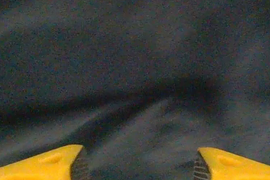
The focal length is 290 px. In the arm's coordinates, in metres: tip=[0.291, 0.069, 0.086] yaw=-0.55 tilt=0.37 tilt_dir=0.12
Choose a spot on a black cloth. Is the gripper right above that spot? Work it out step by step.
Black cloth: pixel (150, 25)
Going straight down, the gripper lands at: (102, 87)
Error right in the image ≈ 0.028 m
Error up in the image ≈ 0.035 m
Image right, in the arm's axes = (cos(yaw), sin(yaw)) = (cos(-0.55), sin(-0.55)) = (0.853, -0.523)
Image up, in the arm's axes = (-sin(yaw), cos(yaw)) = (0.523, 0.853)
Move = error right × image right + error up × image up = 0.028 × (0.853, -0.523) + 0.035 × (0.523, 0.853) = (0.042, 0.015) m
New position = tip + move = (0.291, 0.069) + (0.042, 0.015) = (0.333, 0.084) m
Distance to move = √(0.042² + 0.015²) = 0.045 m
Lined up (within 0.02 m)? 0.045 ≥ 0.02, so no
